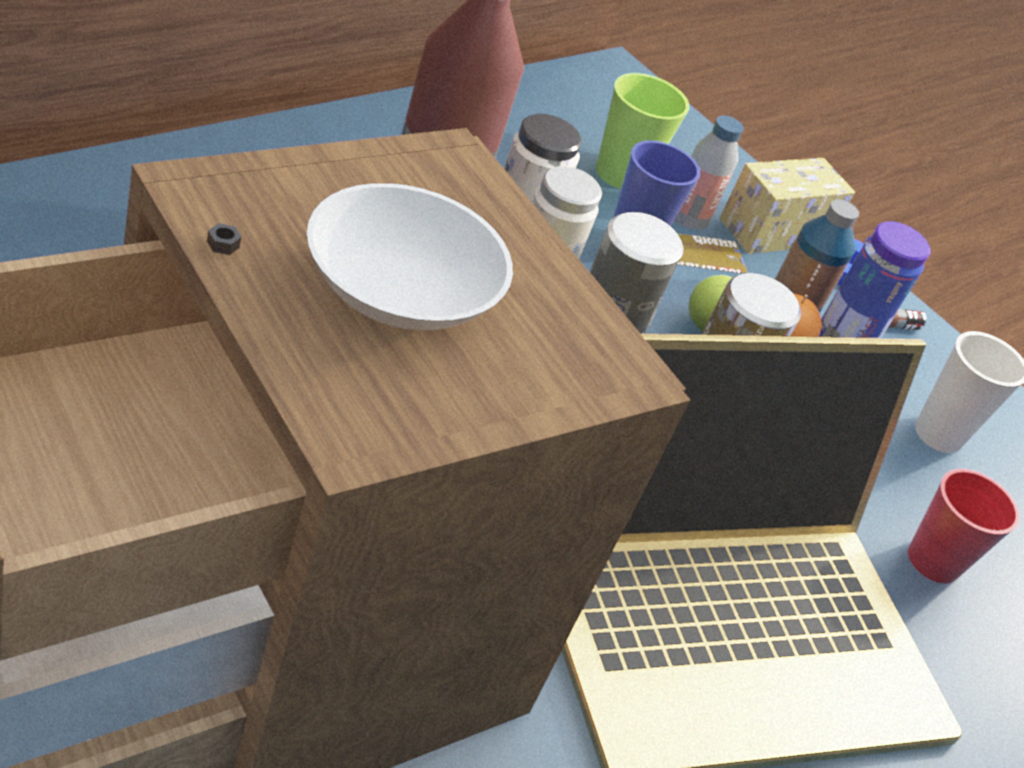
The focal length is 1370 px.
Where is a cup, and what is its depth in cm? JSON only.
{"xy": [969, 391], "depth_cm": 128.5}
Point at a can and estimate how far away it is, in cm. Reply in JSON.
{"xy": [637, 264], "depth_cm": 125.5}
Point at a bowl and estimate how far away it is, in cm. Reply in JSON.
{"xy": [408, 256], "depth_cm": 79.5}
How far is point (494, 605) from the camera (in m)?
0.836
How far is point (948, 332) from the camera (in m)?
1.499
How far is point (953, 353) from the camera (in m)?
1.297
